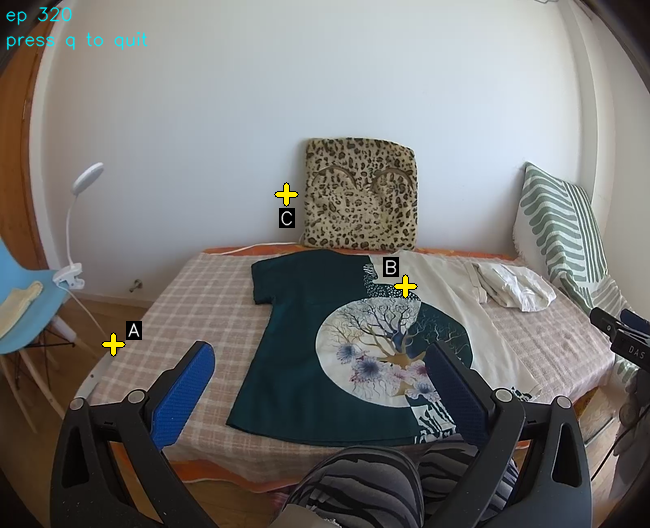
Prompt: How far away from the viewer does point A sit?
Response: Roughly 0.79 metres from the viewpoint.

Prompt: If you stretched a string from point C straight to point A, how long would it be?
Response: Best guess: 0.99 metres.

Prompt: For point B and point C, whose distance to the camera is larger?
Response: That would be point C.

